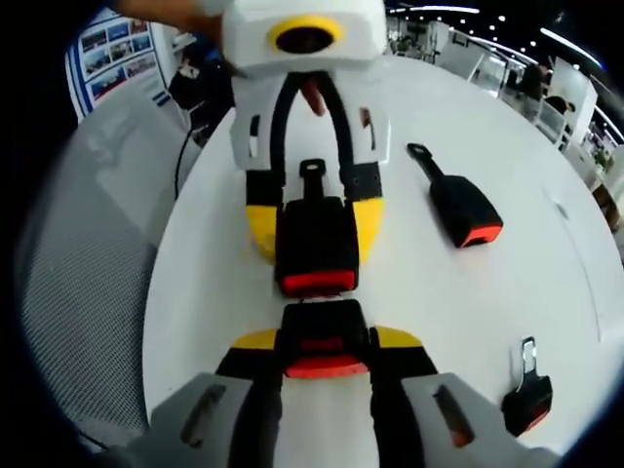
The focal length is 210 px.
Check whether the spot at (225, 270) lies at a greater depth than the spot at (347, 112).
yes
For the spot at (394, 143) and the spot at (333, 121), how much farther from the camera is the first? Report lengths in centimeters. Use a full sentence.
Compared with the spot at (333, 121), the spot at (394, 143) is farther from the lens by 12.6 centimeters.
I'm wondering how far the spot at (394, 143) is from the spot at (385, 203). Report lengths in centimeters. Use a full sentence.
In the real scene, the spot at (385, 203) and the spot at (394, 143) are separated by 11.7 centimeters, point to point.
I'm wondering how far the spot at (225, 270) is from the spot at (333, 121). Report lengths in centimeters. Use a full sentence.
Measured in 3D, the distance from the spot at (333, 121) to the spot at (225, 270) is 13.9 centimeters.
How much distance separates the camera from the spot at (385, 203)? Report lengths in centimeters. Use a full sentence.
By my estimate, the spot at (385, 203) is 18.4 centimeters from the camera.
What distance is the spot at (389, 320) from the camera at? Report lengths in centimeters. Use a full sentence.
The range from the camera to the spot at (389, 320) is 12.6 centimeters.
